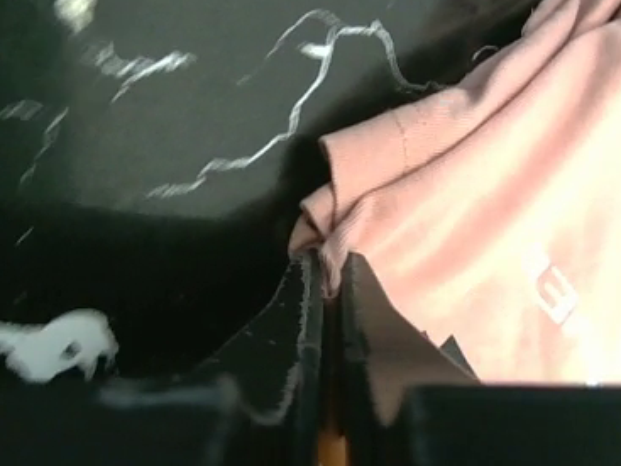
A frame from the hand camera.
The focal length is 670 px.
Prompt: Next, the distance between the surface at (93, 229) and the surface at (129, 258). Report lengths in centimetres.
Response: 0.9 cm

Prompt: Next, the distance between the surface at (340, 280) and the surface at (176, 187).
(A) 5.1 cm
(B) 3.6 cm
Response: (B)

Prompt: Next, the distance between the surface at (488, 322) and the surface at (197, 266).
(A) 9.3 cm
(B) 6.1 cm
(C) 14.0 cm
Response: (A)

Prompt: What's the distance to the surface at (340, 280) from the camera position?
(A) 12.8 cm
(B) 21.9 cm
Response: (A)

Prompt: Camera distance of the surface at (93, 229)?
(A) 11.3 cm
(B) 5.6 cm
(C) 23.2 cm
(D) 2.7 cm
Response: (A)

